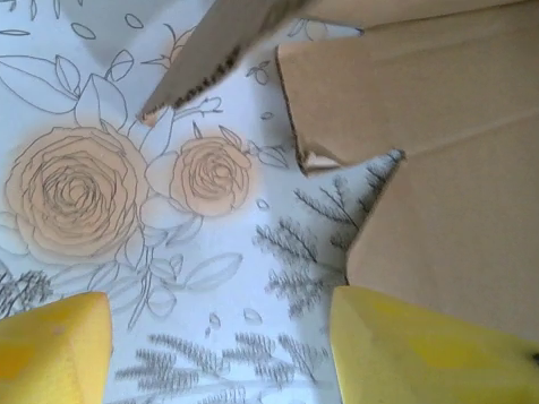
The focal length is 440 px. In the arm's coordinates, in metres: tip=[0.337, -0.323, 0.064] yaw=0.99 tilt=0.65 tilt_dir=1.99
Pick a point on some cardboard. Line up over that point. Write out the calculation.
Cardboard: at (454, 78)
Where the gripper would land: (164, 272)
Offset right in the image ≈ 0.121 m
Offset up in the image ≈ 0.069 m
Image right, in the arm's axes = (cos(yaw), sin(yaw)) = (cos(0.99), sin(0.99)) = (0.549, 0.836)
Image up, in the arm's axes = (-sin(yaw), cos(yaw)) = (-0.836, 0.549)
Move = offset right × image right + offset up × image up = 0.121 × (0.549, 0.836) + 0.069 × (-0.836, 0.549) = (0.009, 0.139) m
New position = tip + move = (0.337, -0.323) + (0.009, 0.139) = (0.346, -0.184) m
Distance to move = √(0.009² + 0.139²) = 0.139 m
Lined up already (within 0.02 m)? 0.139 ≥ 0.02, so no
